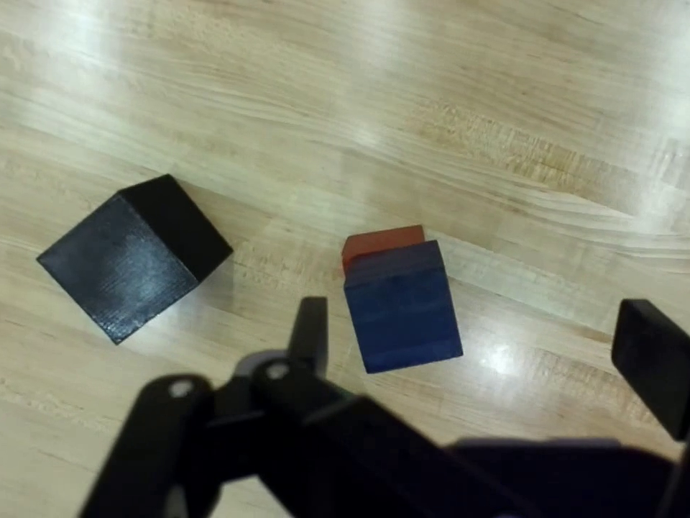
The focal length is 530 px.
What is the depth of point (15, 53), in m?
0.34
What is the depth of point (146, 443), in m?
0.09
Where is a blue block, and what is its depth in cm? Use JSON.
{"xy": [406, 316], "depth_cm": 25.8}
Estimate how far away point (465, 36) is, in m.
0.32
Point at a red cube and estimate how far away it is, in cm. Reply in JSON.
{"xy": [386, 239], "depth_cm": 33.2}
